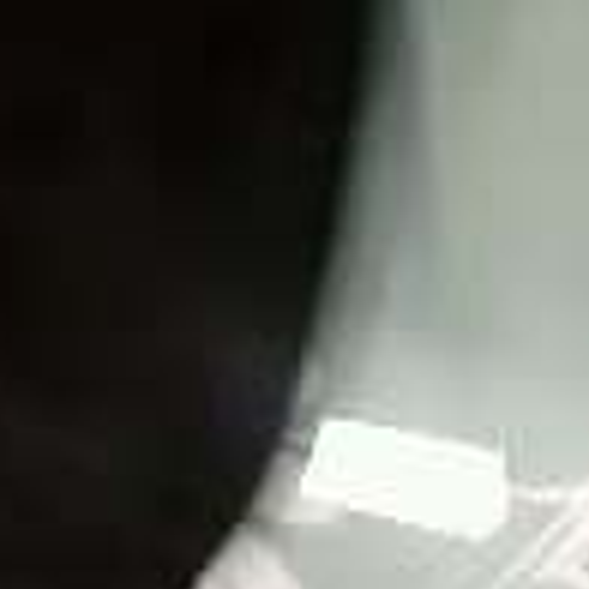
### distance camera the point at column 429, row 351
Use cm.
19.2 cm.

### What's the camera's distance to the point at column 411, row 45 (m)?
0.174 m.

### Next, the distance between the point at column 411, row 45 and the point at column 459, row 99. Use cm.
0.9 cm.

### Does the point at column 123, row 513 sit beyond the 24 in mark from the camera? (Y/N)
N.

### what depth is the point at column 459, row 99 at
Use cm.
17.3 cm.

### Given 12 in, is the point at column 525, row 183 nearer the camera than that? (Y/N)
Y.

